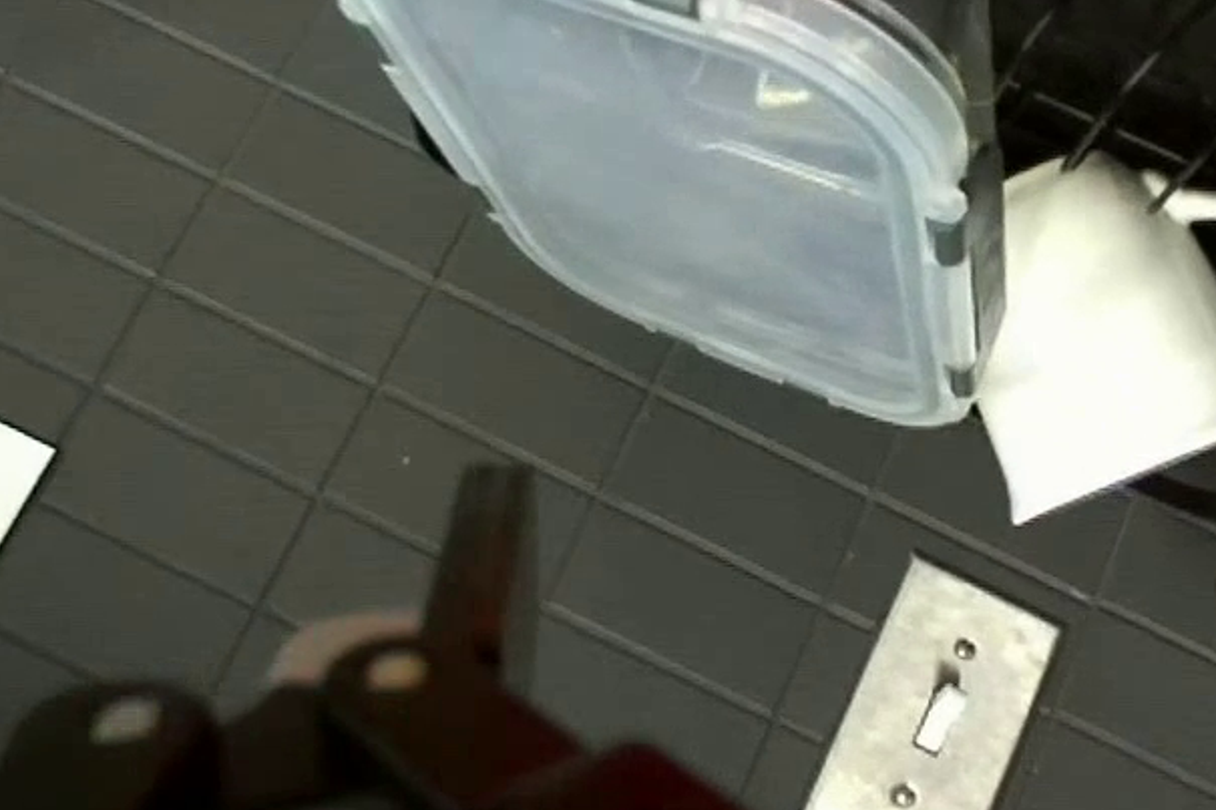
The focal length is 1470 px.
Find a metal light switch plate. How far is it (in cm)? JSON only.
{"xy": [935, 720], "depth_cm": 56.6}
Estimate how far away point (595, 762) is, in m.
0.094
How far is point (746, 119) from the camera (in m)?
0.300
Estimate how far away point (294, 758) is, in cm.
11.0
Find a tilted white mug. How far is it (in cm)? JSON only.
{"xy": [1114, 328], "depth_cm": 43.5}
